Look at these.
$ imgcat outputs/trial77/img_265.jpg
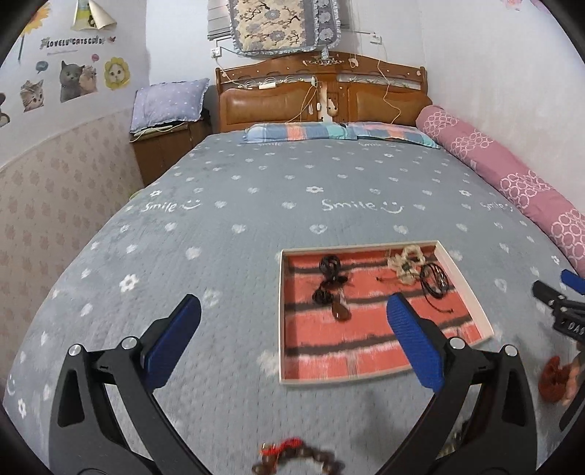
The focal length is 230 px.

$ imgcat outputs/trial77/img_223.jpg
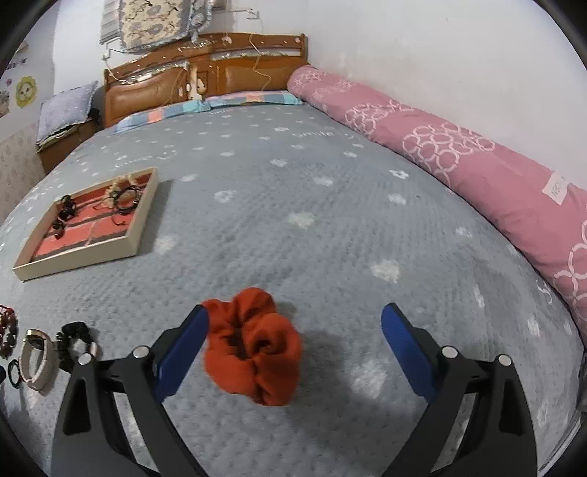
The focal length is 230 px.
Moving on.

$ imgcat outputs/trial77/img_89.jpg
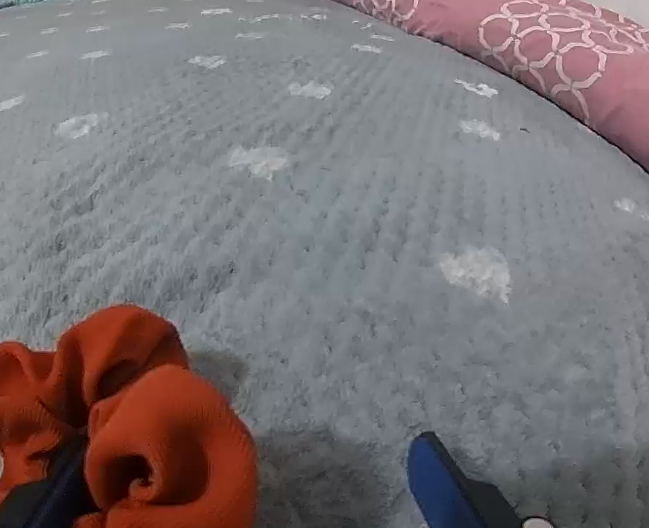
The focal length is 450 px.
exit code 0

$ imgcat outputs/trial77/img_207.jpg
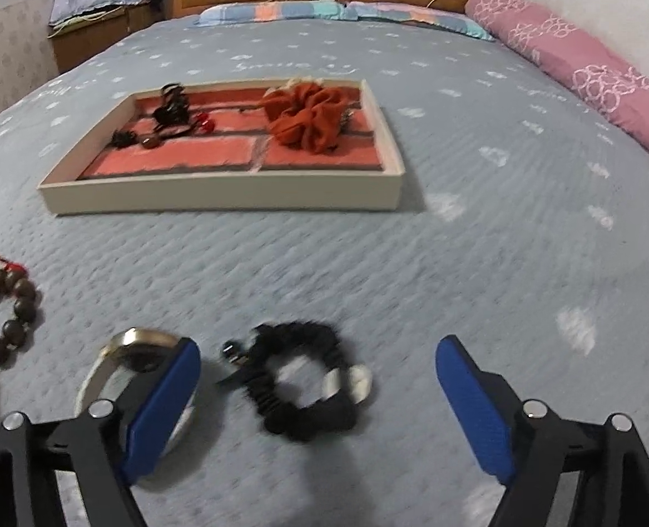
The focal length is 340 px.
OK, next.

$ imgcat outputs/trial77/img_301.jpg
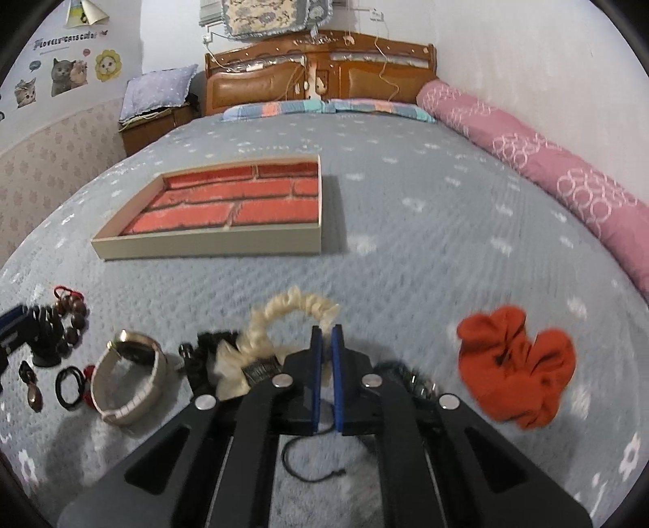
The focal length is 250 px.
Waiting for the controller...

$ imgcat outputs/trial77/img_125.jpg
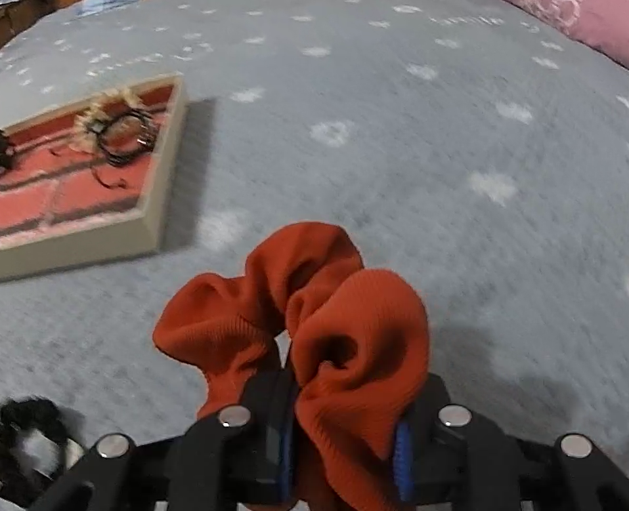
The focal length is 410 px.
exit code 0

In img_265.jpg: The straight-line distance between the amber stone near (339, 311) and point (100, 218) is 1.654 m.
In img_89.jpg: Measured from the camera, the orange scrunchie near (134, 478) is 0.076 m away.
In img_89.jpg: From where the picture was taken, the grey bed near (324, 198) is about 0.233 m away.
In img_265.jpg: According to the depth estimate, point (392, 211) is 0.585 m from the camera.
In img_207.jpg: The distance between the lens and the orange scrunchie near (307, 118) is 0.305 m.
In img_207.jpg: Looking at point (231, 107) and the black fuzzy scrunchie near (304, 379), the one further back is point (231, 107).
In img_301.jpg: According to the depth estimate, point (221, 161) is 0.552 m from the camera.
